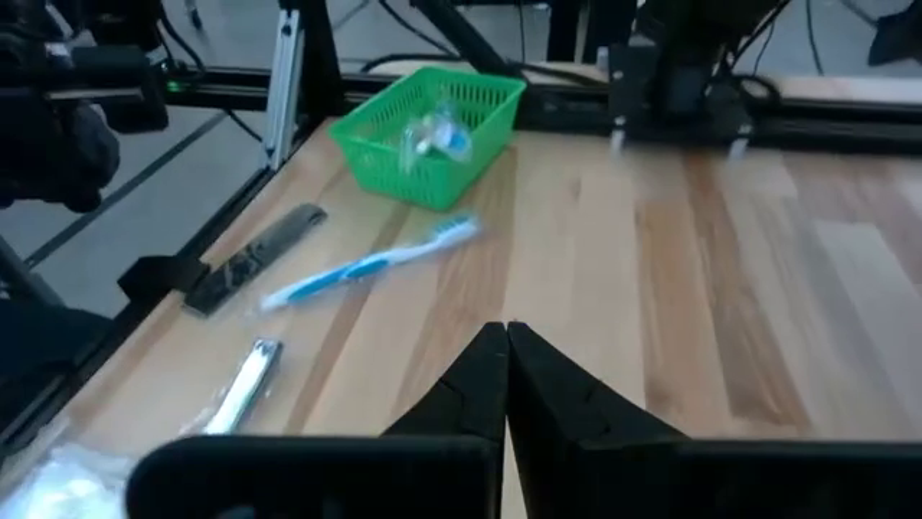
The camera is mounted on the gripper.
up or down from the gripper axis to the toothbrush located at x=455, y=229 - down
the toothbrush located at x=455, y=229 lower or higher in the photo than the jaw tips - higher
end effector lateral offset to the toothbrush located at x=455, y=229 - left by 1.5 cm
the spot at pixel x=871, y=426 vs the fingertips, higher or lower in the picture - lower
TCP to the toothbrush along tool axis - 24.1 cm
